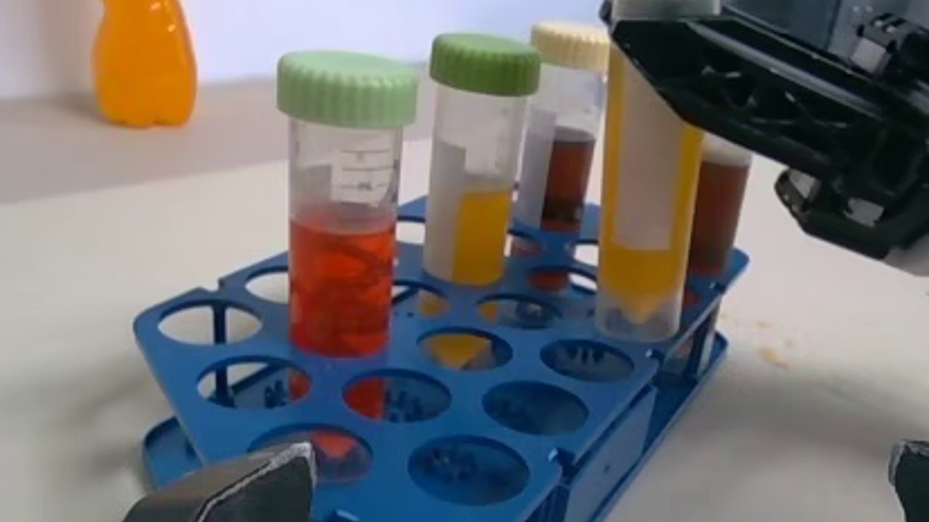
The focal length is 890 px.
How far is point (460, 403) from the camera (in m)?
0.230
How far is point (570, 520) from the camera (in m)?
0.238
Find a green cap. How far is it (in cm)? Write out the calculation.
Pixel: (325, 88)
Opposite edges: (277, 90), (417, 90)
Size in the image = 417 - 277 = 140 px
Real size ≈ 3.3 cm
Depth = focal length * real size / size in the image = 890 * 3.3 / 140 = 21.0 cm
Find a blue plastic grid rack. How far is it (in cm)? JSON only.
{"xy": [460, 500], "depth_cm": 20.5}
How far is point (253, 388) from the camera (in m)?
0.239
